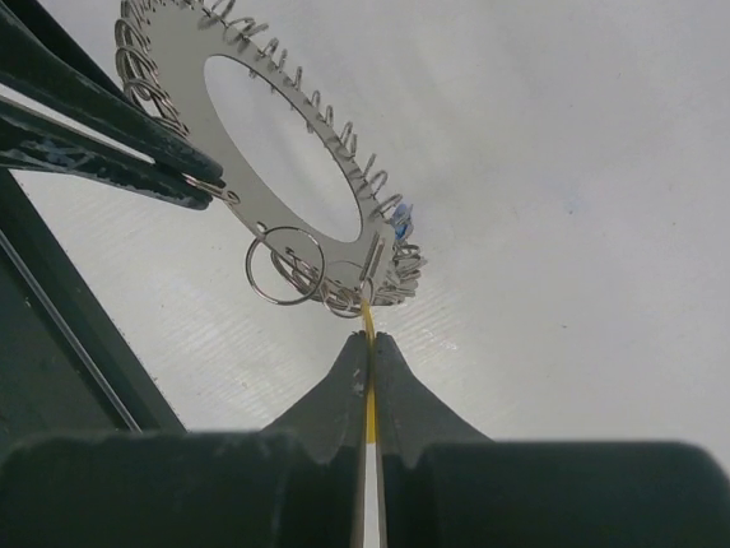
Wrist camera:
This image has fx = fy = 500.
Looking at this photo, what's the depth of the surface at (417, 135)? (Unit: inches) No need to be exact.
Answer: The surface at (417, 135) has a depth from the camera of 13 inches.
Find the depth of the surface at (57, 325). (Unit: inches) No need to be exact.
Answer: The surface at (57, 325) is at a depth of 13 inches.
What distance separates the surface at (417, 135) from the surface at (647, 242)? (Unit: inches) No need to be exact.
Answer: A straight line from the surface at (417, 135) to the surface at (647, 242) would be 7 inches long.
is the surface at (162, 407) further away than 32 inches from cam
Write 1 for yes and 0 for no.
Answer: 0
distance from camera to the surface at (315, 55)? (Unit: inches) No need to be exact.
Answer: The surface at (315, 55) appears at a camera distance of 13 inches.
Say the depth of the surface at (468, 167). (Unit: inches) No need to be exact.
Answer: The surface at (468, 167) sits 13 inches from the camera.
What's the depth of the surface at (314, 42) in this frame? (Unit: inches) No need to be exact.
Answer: From where the picture was taken, the surface at (314, 42) is about 13 inches away.
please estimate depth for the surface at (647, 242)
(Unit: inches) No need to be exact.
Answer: The surface at (647, 242) is at a depth of 13 inches.
